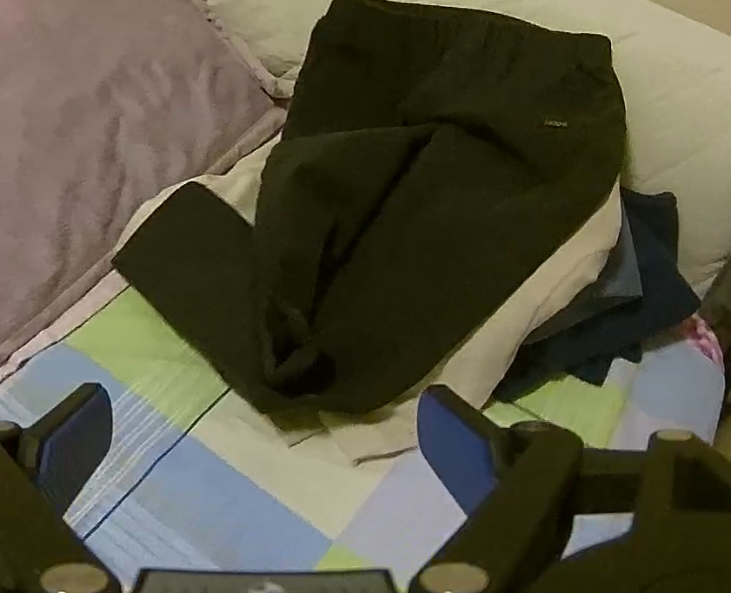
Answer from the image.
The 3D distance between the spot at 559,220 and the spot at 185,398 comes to 38 cm.
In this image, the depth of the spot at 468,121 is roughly 64 cm.
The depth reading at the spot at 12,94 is 64 cm.
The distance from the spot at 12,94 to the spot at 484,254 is 53 cm.
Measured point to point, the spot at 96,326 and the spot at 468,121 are 43 cm apart.
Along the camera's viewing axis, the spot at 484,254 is 59 cm out.
